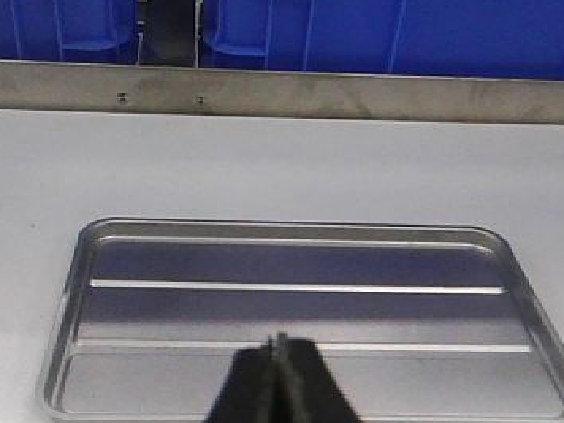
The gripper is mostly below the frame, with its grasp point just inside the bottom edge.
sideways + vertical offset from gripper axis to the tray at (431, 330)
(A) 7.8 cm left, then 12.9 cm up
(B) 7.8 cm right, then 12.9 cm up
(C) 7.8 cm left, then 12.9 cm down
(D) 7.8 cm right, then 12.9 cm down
D

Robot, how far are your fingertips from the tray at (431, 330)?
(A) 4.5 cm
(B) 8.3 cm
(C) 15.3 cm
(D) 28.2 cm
D

